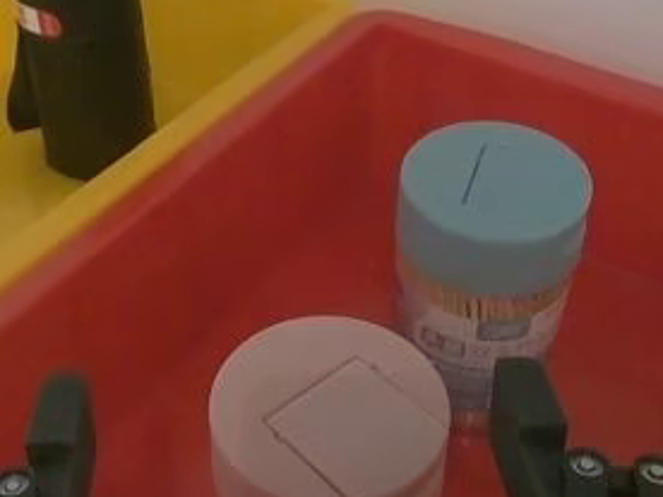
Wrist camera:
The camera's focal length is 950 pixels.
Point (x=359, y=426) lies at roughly 7 inches from the camera.
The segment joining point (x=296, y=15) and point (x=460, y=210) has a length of 6 inches.
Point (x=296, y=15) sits 14 inches from the camera.
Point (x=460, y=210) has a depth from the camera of 9 inches.
